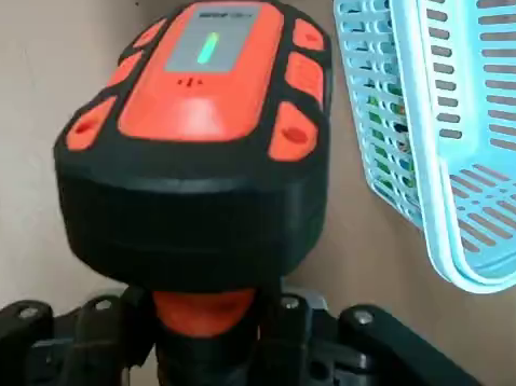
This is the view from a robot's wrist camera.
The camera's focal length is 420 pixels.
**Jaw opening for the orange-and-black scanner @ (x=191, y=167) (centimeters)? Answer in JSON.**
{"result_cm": 5.8}

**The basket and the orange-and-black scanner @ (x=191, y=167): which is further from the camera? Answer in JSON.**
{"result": "basket"}

